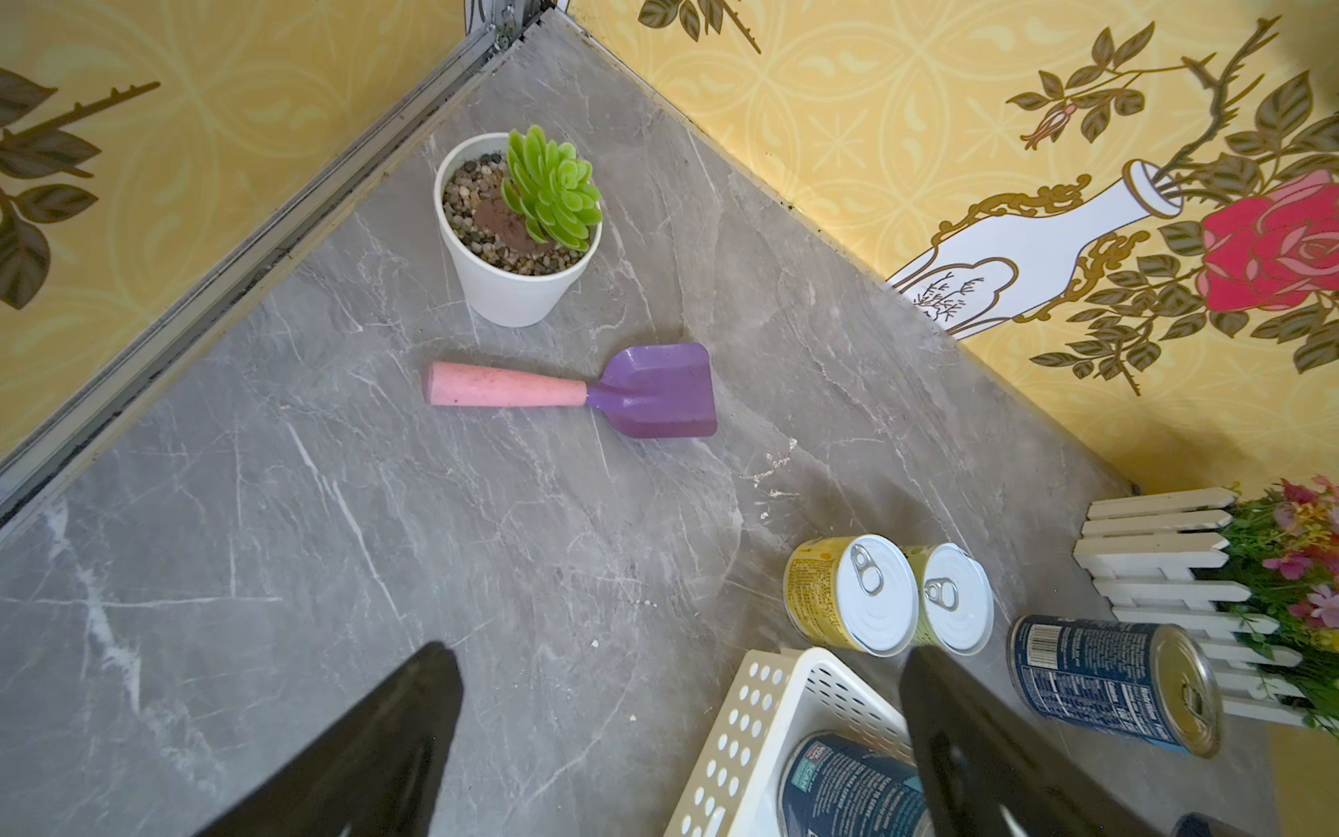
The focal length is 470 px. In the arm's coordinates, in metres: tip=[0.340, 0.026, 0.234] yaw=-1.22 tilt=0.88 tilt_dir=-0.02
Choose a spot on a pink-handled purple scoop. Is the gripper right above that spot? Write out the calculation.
Pink-handled purple scoop: pixel (653, 396)
Where the gripper would land: (527, 607)
Error right in the image ≈ 0.077 m
Error up in the image ≈ 0.139 m
Image right, in the arm's axes = (cos(yaw), sin(yaw)) = (cos(-1.22), sin(-1.22)) = (0.344, -0.939)
Image up, in the arm's axes = (-sin(yaw), cos(yaw)) = (0.939, 0.344)
Move = error right · image right + error up · image up = 0.077 · (0.344, -0.939) + 0.139 · (0.939, 0.344) = (0.157, -0.024) m
Goal = tip + move = (0.340, 0.026) + (0.157, -0.024) = (0.497, 0.002) m
Distance to move = √(0.157² + (-0.024)²) = 0.159 m
Lined up (within 0.02 m)? 0.159 ≥ 0.02, so no
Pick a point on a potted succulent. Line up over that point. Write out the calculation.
Potted succulent: pixel (513, 190)
Where the gripper would land: (527, 607)
Error right in the image ≈ -0.039 m
Error up in the image ≈ 0.198 m
Image right, in the arm's axes = (cos(yaw), sin(yaw)) = (cos(-1.22), sin(-1.22)) = (0.344, -0.939)
Image up, in the arm's axes = (-sin(yaw), cos(yaw)) = (0.939, 0.344)
Move = error right · image right + error up · image up = -0.039 · (0.344, -0.939) + 0.198 · (0.939, 0.344) = (0.173, 0.105) m
Goal = tip + move = (0.340, 0.026) + (0.173, 0.105) = (0.513, 0.131) m
Distance to move = √(0.173² + 0.105²) = 0.202 m
Lined up before moving (within 0.02 m)? 0.202 ≥ 0.02, so no
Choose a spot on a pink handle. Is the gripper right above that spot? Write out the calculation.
Pink handle: pixel (457, 385)
Where the gripper would land: (527, 607)
Error right in the image ≈ -0.056 m
Error up in the image ≈ 0.120 m
Image right, in the arm's axes = (cos(yaw), sin(yaw)) = (cos(-1.22), sin(-1.22)) = (0.344, -0.939)
Image up, in the arm's axes = (-sin(yaw), cos(yaw)) = (0.939, 0.344)
Move = error right · image right + error up · image up = -0.056 · (0.344, -0.939) + 0.120 · (0.939, 0.344) = (0.093, 0.094) m
Goal = tip + move = (0.340, 0.026) + (0.093, 0.094) = (0.433, 0.120) m
Distance to move = √(0.093² + 0.094²) = 0.132 m
Lined up (within 0.02 m)? 0.132 ≥ 0.02, so no
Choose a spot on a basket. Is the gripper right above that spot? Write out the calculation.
Basket: pixel (792, 695)
Where the gripper would land: (527, 607)
Error right in the image ≈ 0.138 m
Error up in the image ≈ -0.043 m
Image right, in the arm's axes = (cos(yaw), sin(yaw)) = (cos(-1.22), sin(-1.22)) = (0.344, -0.939)
Image up, in the arm's axes = (-sin(yaw), cos(yaw)) = (0.939, 0.344)
Move = error right · image right + error up · image up = 0.138 · (0.344, -0.939) + (-0.043) · (0.939, 0.344) = (0.007, -0.144) m
Goal = tip + move = (0.340, 0.026) + (0.007, -0.144) = (0.347, -0.118) m
Distance to move = √(0.007² + (-0.144)²) = 0.144 m
Lined up (within 0.02 m)? 0.144 ≥ 0.02, so no
